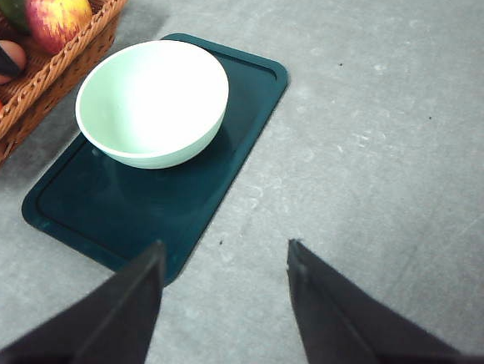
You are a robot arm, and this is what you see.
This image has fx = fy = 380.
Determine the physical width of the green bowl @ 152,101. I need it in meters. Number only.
0.130
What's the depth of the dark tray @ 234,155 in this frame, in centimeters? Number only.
35.8
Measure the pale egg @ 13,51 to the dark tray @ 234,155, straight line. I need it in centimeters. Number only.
26.0
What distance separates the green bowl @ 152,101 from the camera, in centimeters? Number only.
38.1
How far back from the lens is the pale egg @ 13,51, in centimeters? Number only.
39.9
